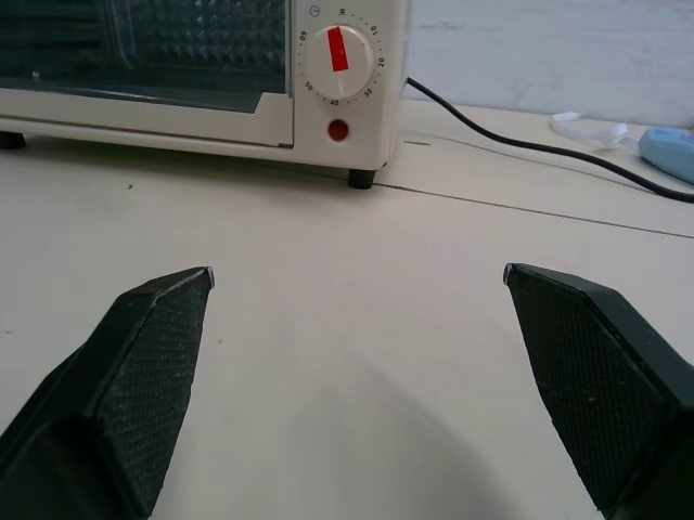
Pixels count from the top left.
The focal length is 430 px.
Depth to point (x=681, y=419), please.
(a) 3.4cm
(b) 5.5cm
(b) 5.5cm
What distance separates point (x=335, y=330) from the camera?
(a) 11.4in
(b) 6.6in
(b) 6.6in
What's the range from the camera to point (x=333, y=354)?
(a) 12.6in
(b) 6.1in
(b) 6.1in
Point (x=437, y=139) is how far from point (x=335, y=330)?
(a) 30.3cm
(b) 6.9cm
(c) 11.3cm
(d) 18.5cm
(a) 30.3cm
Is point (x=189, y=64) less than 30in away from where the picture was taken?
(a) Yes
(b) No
(a) Yes
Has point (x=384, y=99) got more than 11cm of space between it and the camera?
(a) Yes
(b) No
(a) Yes
